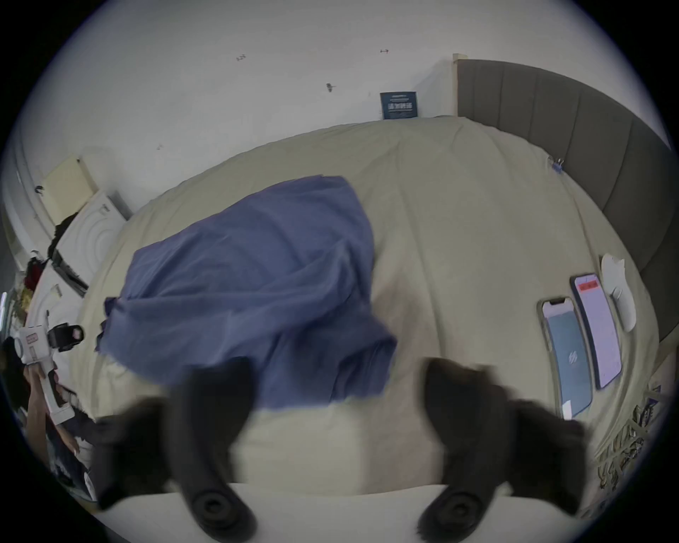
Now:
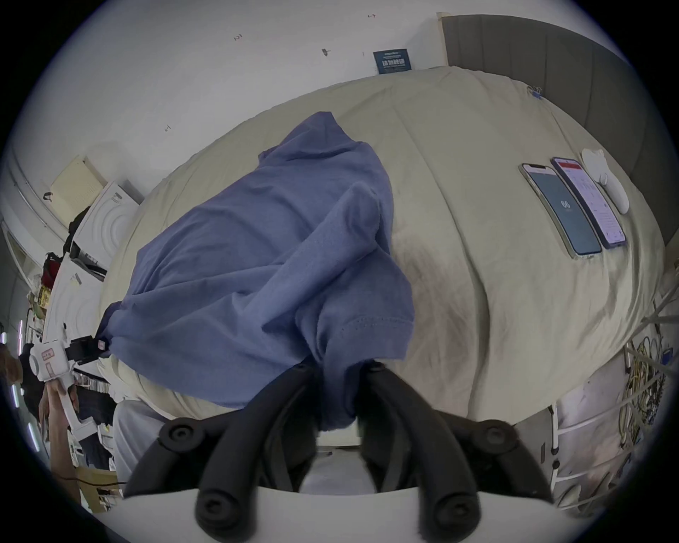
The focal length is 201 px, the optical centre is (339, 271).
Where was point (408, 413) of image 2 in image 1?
on the gripper
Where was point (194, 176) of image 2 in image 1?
[174, 222]
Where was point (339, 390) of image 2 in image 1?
moved
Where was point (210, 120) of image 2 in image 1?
[205, 146]
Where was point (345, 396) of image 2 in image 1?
moved
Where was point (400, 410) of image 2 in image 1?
on the gripper
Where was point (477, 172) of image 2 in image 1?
[490, 329]
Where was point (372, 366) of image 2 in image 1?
on the gripper
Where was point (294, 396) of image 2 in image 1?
on the gripper
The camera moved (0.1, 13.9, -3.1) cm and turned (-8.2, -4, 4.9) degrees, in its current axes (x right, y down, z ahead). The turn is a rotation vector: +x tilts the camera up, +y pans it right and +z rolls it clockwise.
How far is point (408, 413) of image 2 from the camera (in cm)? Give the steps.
In image 1: it moves with the camera, so can't triangulate
Estimated depth ≈ 5.4 cm
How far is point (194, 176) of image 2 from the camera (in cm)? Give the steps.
In image 1: (174, 222)
Lens distortion: too large to triangulate
Estimated depth ≈ 49.5 cm
